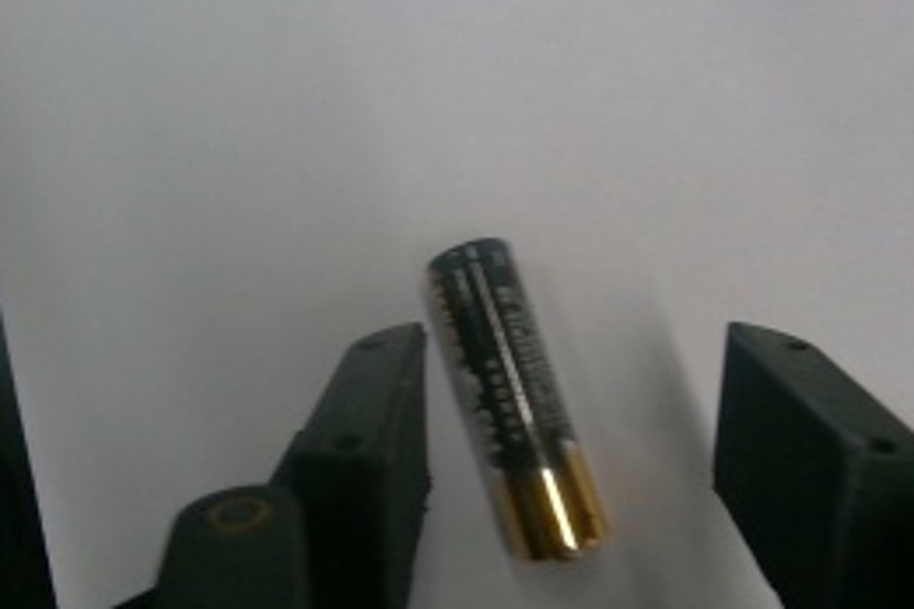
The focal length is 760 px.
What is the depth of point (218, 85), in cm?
13.8
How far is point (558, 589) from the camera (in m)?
0.12
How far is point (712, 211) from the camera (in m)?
0.13
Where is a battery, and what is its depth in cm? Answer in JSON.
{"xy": [537, 474], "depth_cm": 11.1}
